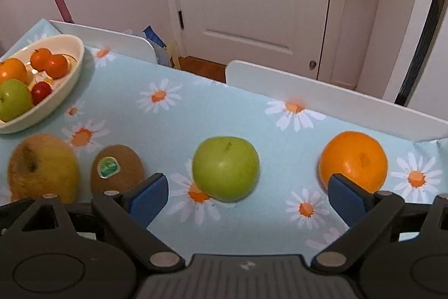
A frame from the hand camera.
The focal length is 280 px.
Q1. If the orange seen at <353, 155> had to go to where the bowl seen at <66, 45> is, what would the move be in the camera's left/right, up/down and forward/back directions? (in centimetres)
A1. left: 36.5 cm, up: 13.6 cm and forward: 16.7 cm

Q2. Is the green apple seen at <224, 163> too wide for a parallel gripper with a 10 cm stroke? Yes or no?
A2. no

Q3. In the image, should the bowl seen at <66, 45> move up or down to reach the green apple?
A3. down

Q4. To bring the green apple to the orange seen at <353, 155>, is the motion to the right or to the left in the image?
A4. right

Q5. Along the camera's depth axis, is the green apple farther or closer than the bowl seen at <66, 45>?
A5. closer

